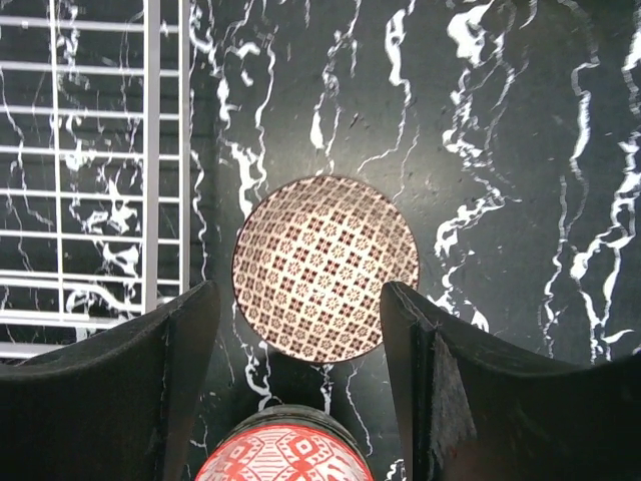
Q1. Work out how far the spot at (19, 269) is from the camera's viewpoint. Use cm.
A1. 30.1 cm

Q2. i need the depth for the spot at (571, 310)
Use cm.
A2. 30.4 cm

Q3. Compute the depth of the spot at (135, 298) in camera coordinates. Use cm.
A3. 30.3 cm

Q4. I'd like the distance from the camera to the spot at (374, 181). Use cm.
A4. 29.5 cm

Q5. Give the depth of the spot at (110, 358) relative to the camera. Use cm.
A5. 7.4 cm

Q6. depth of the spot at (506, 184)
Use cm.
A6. 29.6 cm

